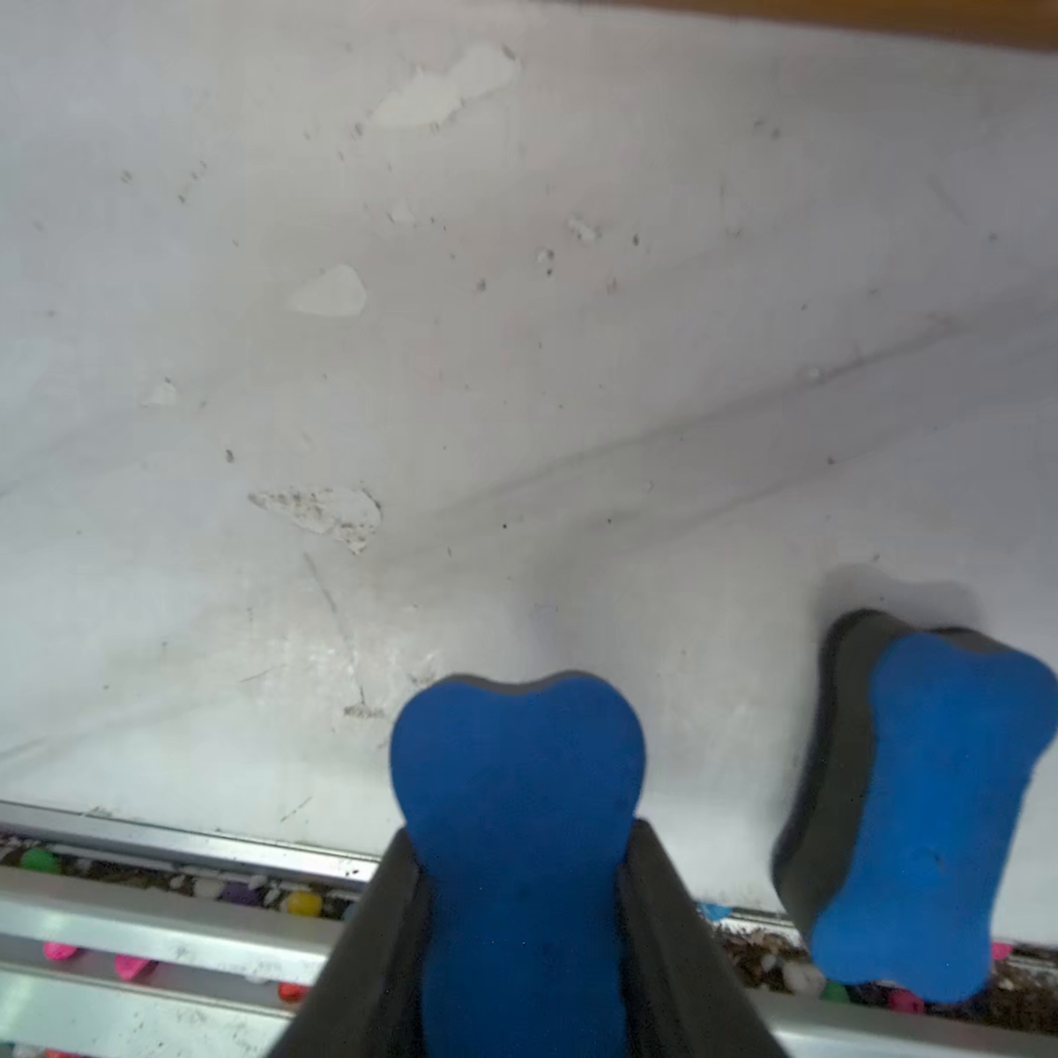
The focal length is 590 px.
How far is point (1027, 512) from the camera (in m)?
0.131
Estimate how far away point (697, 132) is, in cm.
12.7
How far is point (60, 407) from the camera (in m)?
0.141
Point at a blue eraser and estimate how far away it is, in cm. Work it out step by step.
Location: (965, 711)
Edge pixels: (901, 985), (976, 650)
Size in pixels = sqrt((976 - 901)^2 + (985 - 650)^2) = 343 px
Real size: about 6.6 cm
Depth = focal length * real size / size in pixels = 590 * 6.6 / 343 = 11.4 cm
